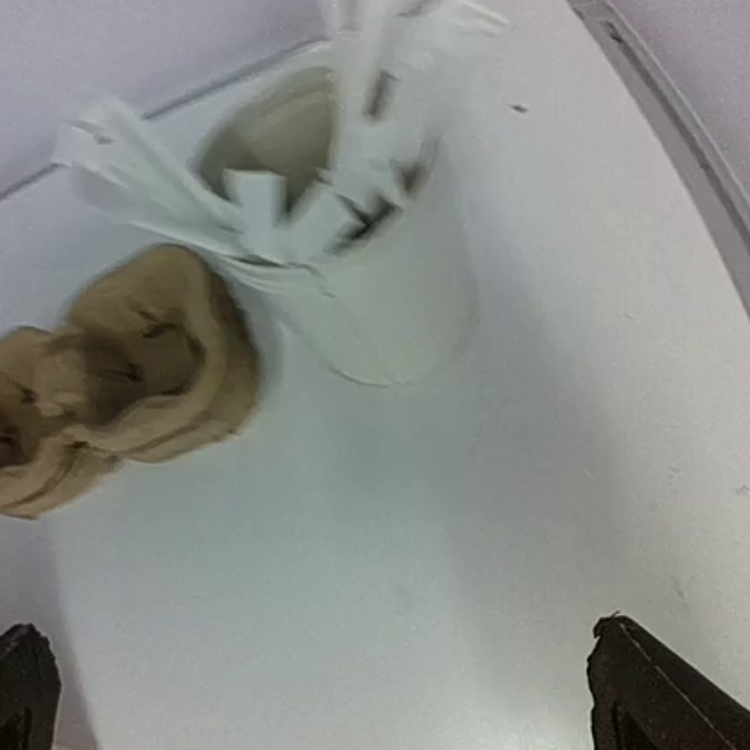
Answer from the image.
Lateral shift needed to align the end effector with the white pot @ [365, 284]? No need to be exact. Right by 2 centimetres
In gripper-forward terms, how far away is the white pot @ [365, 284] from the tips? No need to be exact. About 16 centimetres
